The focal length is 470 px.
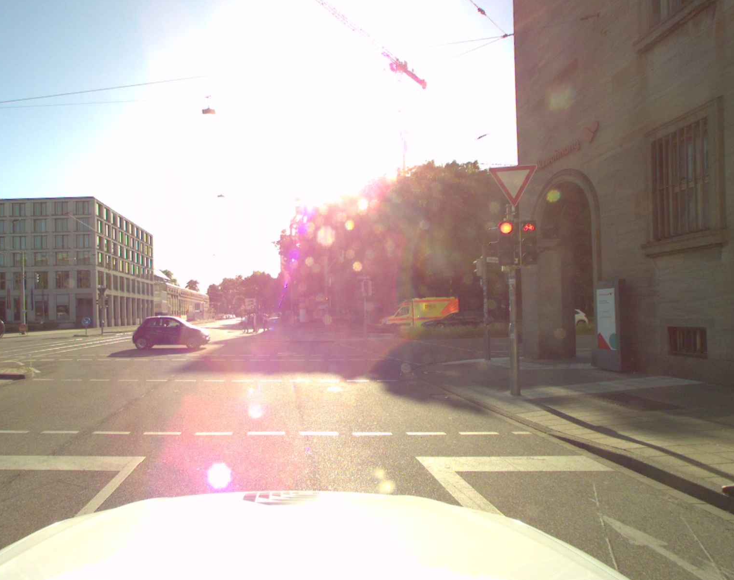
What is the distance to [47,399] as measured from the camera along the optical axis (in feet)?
25.4

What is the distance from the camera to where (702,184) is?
31.4 ft

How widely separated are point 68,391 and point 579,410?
9.26 meters

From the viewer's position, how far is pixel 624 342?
11.0 meters

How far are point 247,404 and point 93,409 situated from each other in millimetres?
2614

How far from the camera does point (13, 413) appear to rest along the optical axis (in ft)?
21.3

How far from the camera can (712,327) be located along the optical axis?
9415mm

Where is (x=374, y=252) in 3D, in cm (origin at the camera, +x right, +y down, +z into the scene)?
(18, -330, 4366)

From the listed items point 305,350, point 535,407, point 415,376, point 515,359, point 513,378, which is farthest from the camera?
point 305,350

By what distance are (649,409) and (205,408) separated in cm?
660

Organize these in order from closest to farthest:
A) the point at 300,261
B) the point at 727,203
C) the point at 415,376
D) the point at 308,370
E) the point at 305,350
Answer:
the point at 727,203, the point at 415,376, the point at 308,370, the point at 305,350, the point at 300,261

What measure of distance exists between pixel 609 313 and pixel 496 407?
4494mm

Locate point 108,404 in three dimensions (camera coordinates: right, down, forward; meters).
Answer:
(-4.59, 1.99, 7.50)

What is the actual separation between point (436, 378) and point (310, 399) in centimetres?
398

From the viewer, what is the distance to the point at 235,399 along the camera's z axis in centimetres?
847

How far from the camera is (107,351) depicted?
1834 cm

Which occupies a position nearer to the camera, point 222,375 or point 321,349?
point 222,375

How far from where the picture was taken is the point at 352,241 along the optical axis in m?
47.5

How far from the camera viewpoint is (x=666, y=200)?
10.5m

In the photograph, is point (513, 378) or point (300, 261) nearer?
point (513, 378)

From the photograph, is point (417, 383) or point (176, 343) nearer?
point (417, 383)

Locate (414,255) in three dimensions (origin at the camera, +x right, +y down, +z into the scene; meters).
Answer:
(3.76, -3.02, 44.11)

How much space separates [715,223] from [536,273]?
572 cm
